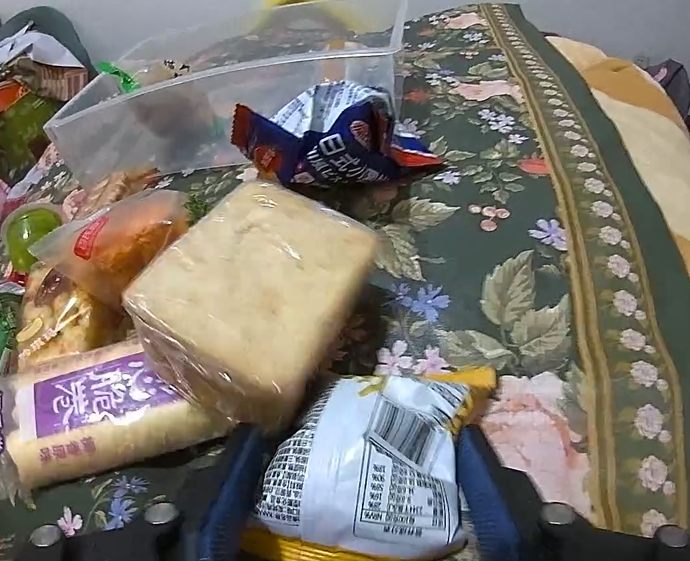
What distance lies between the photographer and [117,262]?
0.497ft

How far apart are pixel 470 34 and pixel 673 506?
1.710 ft

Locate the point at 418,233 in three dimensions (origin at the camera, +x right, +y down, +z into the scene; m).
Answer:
(0.032, -0.021, 0.182)

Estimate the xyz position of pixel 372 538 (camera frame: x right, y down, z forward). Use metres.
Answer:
(0.006, 0.060, 0.082)

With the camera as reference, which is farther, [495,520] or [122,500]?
[122,500]

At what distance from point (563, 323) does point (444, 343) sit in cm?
4.8

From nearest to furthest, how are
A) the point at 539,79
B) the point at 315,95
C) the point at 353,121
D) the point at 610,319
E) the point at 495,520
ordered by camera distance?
1. the point at 495,520
2. the point at 610,319
3. the point at 353,121
4. the point at 315,95
5. the point at 539,79

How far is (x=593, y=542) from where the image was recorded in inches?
2.24

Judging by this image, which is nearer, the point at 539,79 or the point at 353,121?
the point at 353,121

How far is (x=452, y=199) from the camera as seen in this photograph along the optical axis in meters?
0.193

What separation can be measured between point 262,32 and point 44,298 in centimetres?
28.6

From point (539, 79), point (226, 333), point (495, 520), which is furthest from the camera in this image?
point (539, 79)

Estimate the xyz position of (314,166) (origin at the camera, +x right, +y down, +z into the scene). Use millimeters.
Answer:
(-14, -50, 177)

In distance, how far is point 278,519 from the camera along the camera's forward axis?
0.086 m

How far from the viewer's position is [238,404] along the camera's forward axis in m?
0.104

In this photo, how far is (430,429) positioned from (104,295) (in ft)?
0.477

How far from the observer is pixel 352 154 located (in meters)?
0.171

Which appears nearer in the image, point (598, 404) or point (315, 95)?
point (598, 404)

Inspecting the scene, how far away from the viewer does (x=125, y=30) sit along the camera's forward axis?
123.2cm

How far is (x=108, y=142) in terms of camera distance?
24.6 centimetres

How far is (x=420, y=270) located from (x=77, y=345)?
5.86 inches

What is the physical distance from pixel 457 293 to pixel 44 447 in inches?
6.54

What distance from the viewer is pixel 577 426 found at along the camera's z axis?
113 mm
